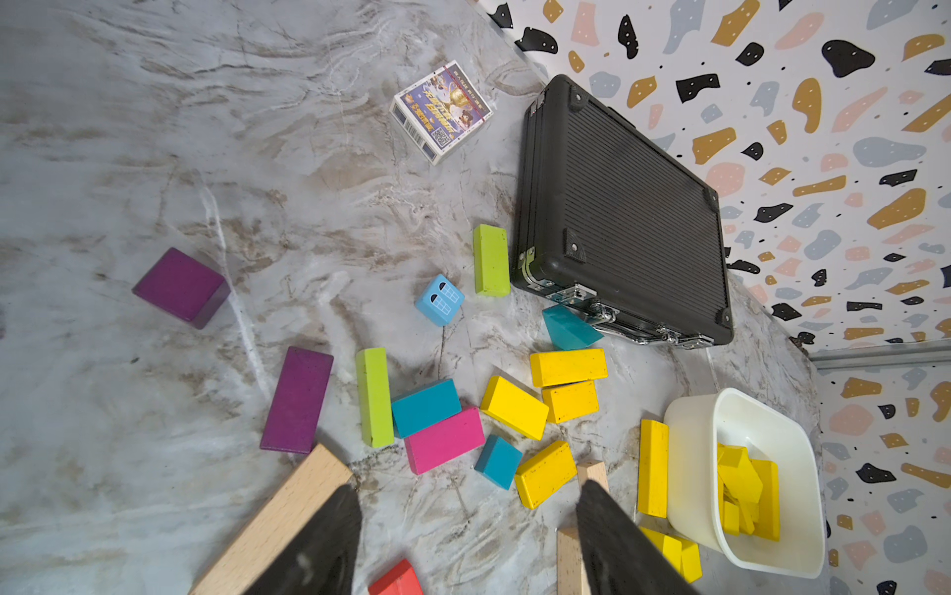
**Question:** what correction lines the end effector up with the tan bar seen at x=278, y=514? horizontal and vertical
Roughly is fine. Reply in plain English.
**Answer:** 112 mm to the left and 101 mm down in the gripper's frame.

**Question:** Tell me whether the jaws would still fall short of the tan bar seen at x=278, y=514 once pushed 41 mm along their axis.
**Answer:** yes

